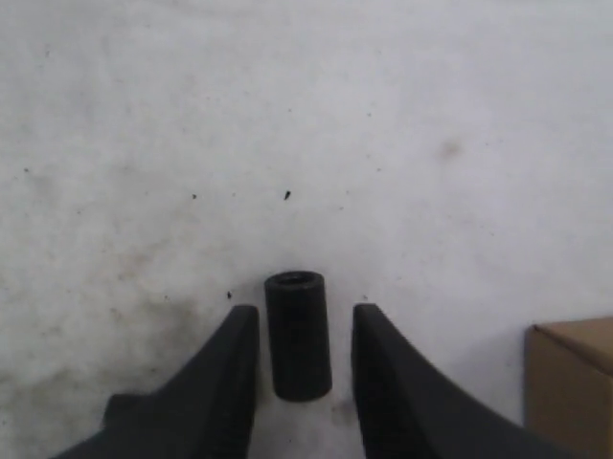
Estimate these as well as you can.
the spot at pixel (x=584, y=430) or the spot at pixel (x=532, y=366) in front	The spot at pixel (x=584, y=430).
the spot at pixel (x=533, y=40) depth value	158 mm.
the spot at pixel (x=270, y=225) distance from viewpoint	146 mm.
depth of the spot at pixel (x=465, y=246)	160 mm.
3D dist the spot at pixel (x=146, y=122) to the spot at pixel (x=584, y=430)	156 mm.
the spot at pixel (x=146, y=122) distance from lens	136 mm.
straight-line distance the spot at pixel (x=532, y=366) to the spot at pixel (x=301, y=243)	91 mm.
